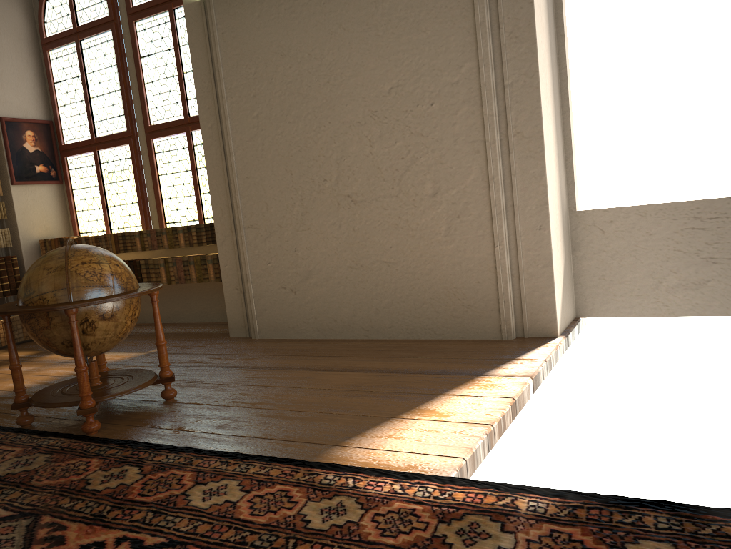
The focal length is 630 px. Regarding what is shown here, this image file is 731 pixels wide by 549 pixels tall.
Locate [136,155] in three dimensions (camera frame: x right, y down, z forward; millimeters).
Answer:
(-3383, -1945, 9360)

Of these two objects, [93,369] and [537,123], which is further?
[537,123]

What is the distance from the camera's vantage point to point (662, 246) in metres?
6.31

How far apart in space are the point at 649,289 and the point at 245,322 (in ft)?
15.1

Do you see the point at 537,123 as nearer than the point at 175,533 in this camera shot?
No

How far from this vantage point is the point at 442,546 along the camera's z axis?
103 inches

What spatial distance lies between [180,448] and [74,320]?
130 cm

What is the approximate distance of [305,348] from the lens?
6.79 meters

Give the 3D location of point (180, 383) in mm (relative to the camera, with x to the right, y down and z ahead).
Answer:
(-1723, 895, 5887)

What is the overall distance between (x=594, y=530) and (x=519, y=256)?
3737mm

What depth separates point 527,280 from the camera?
239 inches

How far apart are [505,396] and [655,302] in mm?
2819

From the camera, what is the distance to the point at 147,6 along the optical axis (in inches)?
345

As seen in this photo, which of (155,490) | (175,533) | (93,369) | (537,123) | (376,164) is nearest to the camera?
(175,533)

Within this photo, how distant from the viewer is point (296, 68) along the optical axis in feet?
22.2

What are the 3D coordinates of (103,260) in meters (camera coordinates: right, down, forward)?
(-2.03, -0.21, 4.90)

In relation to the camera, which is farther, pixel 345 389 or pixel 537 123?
pixel 537 123

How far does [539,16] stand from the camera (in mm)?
5809

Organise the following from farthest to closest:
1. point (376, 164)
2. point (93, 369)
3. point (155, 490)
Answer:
point (376, 164), point (93, 369), point (155, 490)

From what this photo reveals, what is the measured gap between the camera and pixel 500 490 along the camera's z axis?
3041 millimetres

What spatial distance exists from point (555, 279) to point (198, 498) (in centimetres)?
399

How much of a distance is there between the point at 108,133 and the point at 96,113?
1.25 feet

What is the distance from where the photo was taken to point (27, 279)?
4765 millimetres
